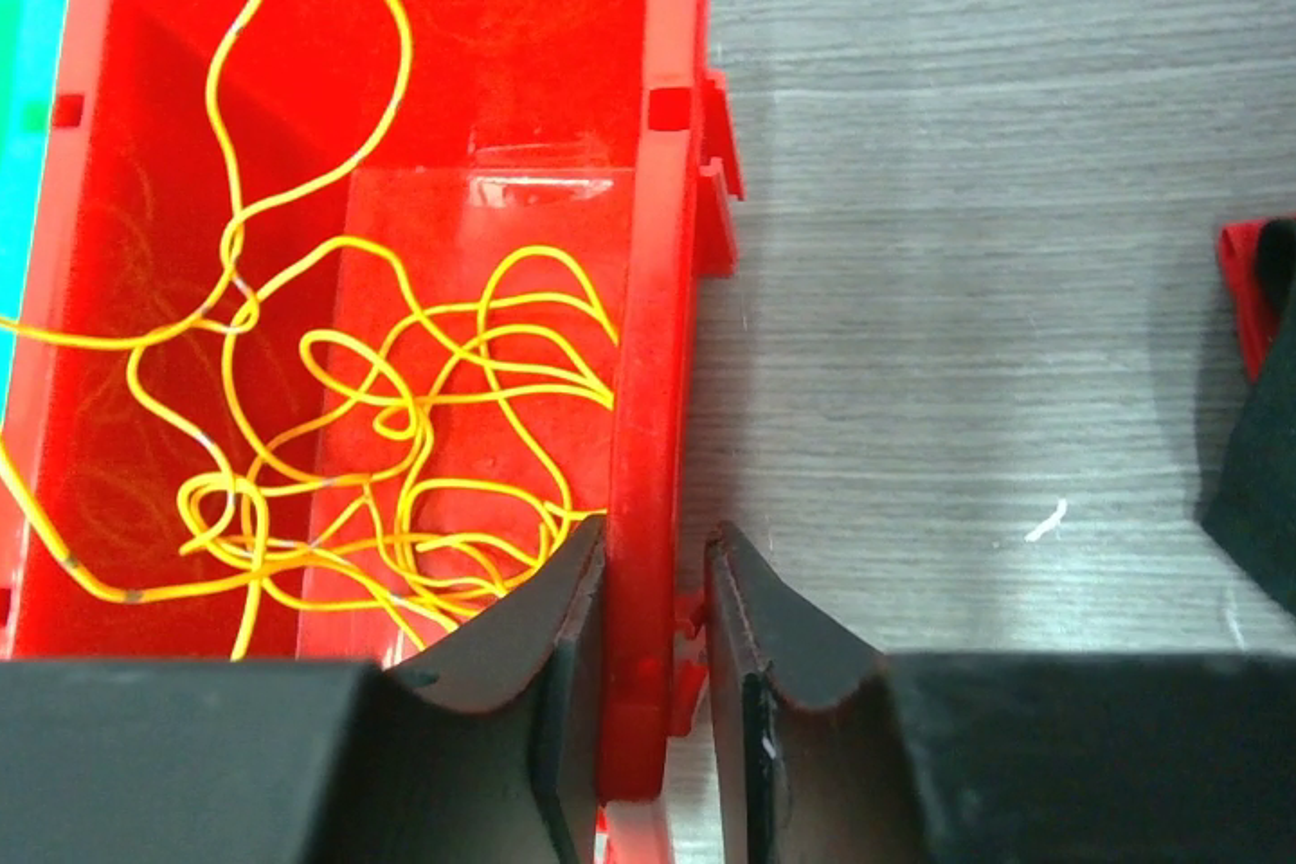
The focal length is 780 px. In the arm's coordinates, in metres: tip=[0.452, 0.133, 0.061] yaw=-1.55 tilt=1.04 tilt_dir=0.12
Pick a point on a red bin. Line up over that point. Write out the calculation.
Red bin: at (638, 360)
Where the gripper would land: (657, 536)
Error right in the picture ≈ 0.003 m
Error up in the picture ≈ 0.027 m
Picture right, in the arm's axes = (cos(yaw), sin(yaw)) = (cos(-1.55), sin(-1.55)) = (0.021, -1.000)
Picture up, in the arm's axes = (-sin(yaw), cos(yaw)) = (1.000, 0.021)
Move = error right × picture right + error up × picture up = 0.003 × (0.021, -1.000) + 0.027 × (1.000, 0.021) = (0.027, -0.002) m
Goal = tip + move = (0.452, 0.133) + (0.027, -0.002) = (0.479, 0.131) m
Length of the move = √(0.027² + (-0.002)²) = 0.027 m
Lined up before the move (within 0.02 m)? 0.027 ≥ 0.02, so no
